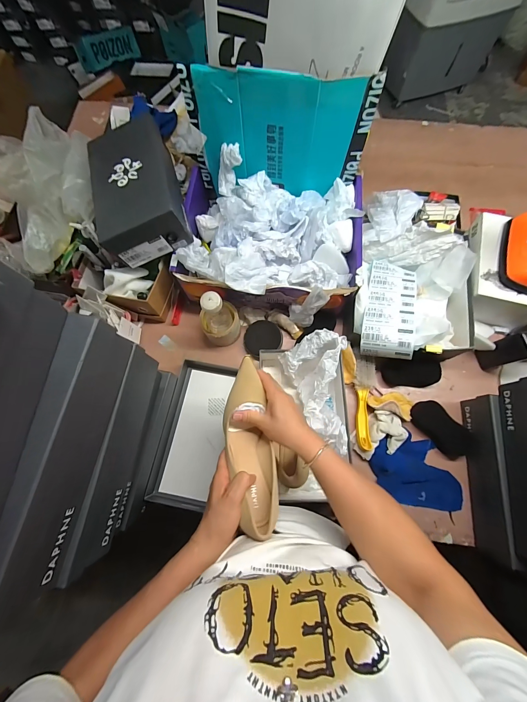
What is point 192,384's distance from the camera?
672mm

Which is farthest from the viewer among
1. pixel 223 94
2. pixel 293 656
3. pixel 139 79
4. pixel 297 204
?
pixel 139 79

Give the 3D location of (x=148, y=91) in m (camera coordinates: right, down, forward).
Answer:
(-0.811, -1.821, 1.967)

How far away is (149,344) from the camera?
2.314ft

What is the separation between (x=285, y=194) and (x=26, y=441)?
0.68 m

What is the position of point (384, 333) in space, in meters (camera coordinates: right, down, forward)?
(0.248, -0.037, 0.577)

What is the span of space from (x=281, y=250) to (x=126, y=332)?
15.74 inches

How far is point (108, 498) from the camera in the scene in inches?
15.25

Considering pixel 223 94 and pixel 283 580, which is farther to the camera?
pixel 223 94

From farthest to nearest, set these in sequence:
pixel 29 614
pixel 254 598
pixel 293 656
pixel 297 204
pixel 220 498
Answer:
pixel 29 614
pixel 297 204
pixel 220 498
pixel 254 598
pixel 293 656

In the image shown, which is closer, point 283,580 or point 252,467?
point 283,580

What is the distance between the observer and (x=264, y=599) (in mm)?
232

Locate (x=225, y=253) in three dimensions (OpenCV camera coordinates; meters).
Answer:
(-0.084, -0.216, 0.620)

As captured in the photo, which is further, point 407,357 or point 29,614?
point 29,614

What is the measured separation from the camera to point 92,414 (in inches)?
13.03

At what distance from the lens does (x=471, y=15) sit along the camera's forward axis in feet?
4.66

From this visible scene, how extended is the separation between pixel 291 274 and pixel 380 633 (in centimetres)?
55.5

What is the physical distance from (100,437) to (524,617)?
1112 millimetres

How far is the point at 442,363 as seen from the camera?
0.67 m

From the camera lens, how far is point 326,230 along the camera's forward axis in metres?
0.61

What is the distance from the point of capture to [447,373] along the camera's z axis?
0.66 m

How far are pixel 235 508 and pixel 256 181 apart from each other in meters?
0.65

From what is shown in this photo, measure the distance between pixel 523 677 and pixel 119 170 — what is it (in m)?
0.86
